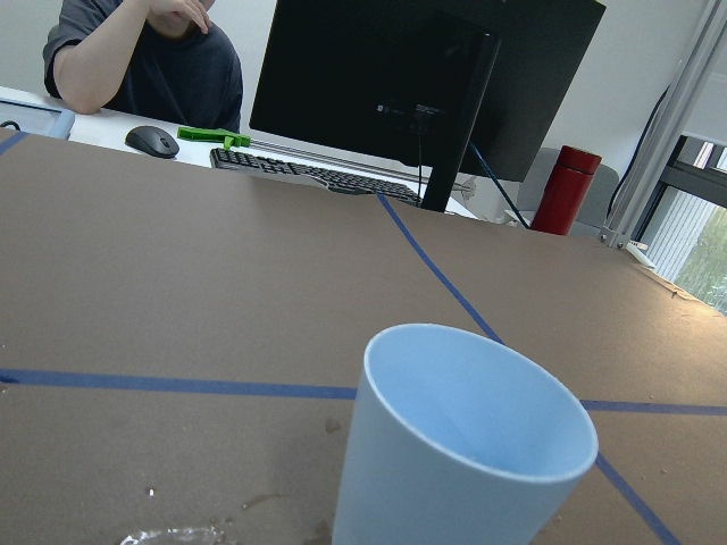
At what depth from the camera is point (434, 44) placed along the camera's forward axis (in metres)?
0.75

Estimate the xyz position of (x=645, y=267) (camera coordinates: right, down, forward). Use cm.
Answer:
(39.8, -0.5, 73.9)

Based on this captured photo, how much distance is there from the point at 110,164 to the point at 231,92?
39.47 inches

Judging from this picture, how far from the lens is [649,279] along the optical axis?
68.2 centimetres

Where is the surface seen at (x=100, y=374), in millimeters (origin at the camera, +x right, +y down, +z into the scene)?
(-126, 50, 251)

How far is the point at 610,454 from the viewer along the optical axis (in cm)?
30.7

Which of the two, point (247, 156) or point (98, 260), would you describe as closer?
point (98, 260)

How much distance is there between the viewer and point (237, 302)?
1.140ft

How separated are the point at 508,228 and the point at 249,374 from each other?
0.53 metres

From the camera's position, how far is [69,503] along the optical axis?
18.7 centimetres

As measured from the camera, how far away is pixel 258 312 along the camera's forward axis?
0.34m

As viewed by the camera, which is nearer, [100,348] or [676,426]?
[100,348]

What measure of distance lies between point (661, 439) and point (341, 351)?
214 millimetres

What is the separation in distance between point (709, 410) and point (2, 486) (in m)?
0.44

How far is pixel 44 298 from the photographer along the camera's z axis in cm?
29.3

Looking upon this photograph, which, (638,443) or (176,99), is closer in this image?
(638,443)

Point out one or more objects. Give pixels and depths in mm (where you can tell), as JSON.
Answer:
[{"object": "monitor", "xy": [420, 67], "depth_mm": 756}, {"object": "light-blue cup", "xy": [460, 453]}]

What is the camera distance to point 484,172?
90.9 cm
